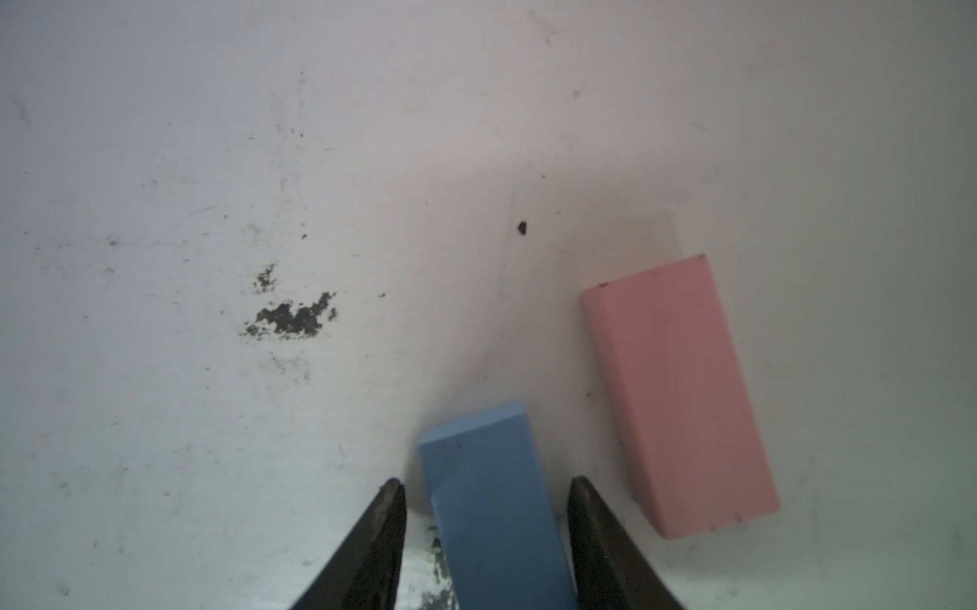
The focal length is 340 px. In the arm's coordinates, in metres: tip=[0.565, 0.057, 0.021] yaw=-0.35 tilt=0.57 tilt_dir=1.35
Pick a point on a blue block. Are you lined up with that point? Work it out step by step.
Blue block: pixel (492, 502)
Going straight down, the gripper lands at: (488, 496)
Gap right in the picture ≈ 0.002 m
Gap up in the picture ≈ 0.004 m
Picture right, in the arm's axes = (cos(yaw), sin(yaw)) = (cos(-0.35), sin(-0.35)) = (0.939, -0.343)
Picture up, in the arm's axes = (-sin(yaw), cos(yaw)) = (0.343, 0.939)
Move = gap right × picture right + gap up × picture up = 0.002 × (0.939, -0.343) + 0.004 × (0.343, 0.939) = (0.003, 0.003) m
Target = tip + move = (0.565, 0.057) + (0.003, 0.003) = (0.568, 0.060) m
Length of the move = √(0.003² + 0.003²) = 0.004 m
Lined up (within 0.02 m)? 0.004 < 0.02, so yes
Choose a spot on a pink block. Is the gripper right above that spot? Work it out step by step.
Pink block: pixel (678, 391)
Going straight down, the gripper lands at: (488, 496)
Gap right in the picture ≈ 0.048 m
Gap up in the picture ≈ 0.030 m
Picture right, in the arm's axes = (cos(yaw), sin(yaw)) = (cos(-0.35), sin(-0.35)) = (0.939, -0.343)
Picture up, in the arm's axes = (-sin(yaw), cos(yaw)) = (0.343, 0.939)
Move = gap right × picture right + gap up × picture up = 0.048 × (0.939, -0.343) + 0.030 × (0.343, 0.939) = (0.055, 0.012) m
Target = tip + move = (0.565, 0.057) + (0.055, 0.012) = (0.620, 0.069) m
Length of the move = √(0.055² + 0.012²) = 0.056 m
Lined up (within 0.02 m)? 0.056 ≥ 0.02, so no
